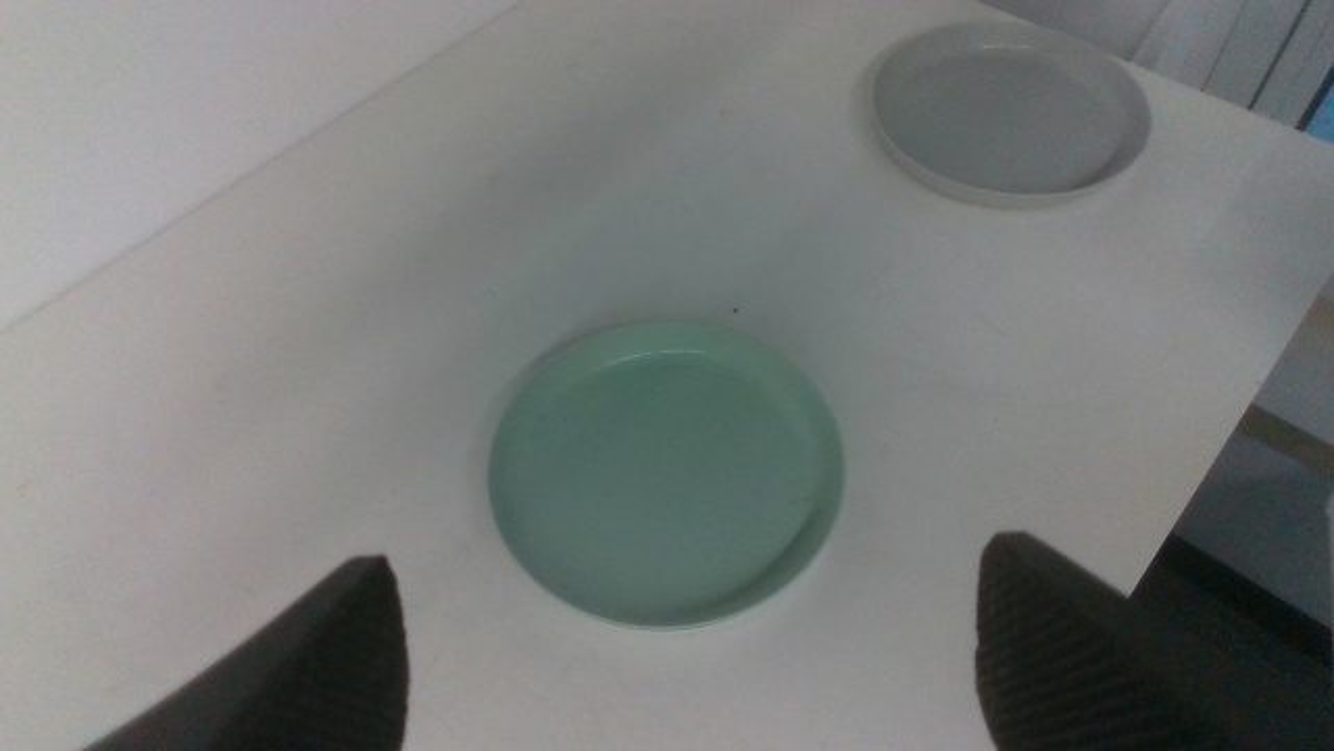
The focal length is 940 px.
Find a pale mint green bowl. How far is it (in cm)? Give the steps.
Position in the image: (668, 474)
Edge pixels: (488, 474), (843, 474)
Apparent size = 843 - 488 = 355 px
Actual size ~ 18.9 cm
Distance = focal length * actual size / apparent size = 940 * 18.9 / 355 = 50.0 cm
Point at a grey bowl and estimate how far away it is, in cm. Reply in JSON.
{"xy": [1011, 113], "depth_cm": 67.5}
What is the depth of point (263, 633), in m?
0.097
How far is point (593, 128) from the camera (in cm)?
72.0
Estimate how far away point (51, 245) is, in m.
0.609
